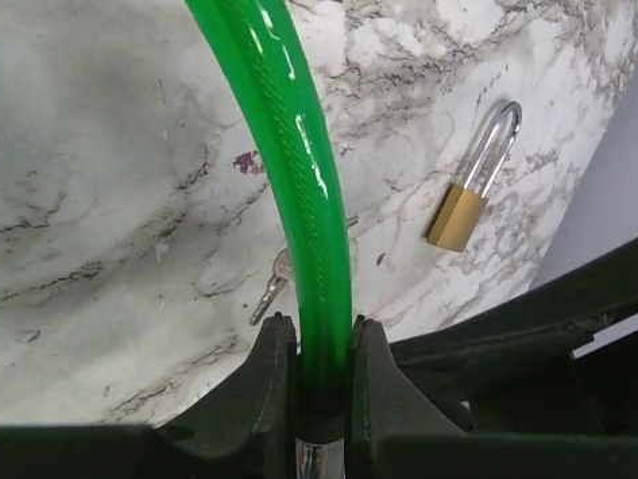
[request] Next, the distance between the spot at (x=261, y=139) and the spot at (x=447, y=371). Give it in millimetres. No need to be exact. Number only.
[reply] 121
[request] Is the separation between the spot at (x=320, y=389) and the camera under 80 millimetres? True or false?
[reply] False.
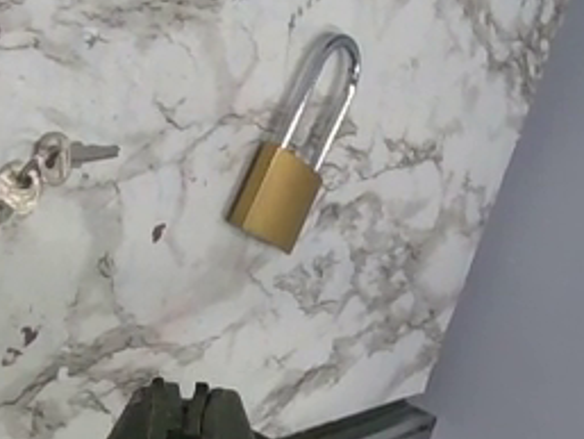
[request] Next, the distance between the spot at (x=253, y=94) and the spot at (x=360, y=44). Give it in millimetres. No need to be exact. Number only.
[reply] 96
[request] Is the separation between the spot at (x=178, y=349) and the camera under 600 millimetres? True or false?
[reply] True.
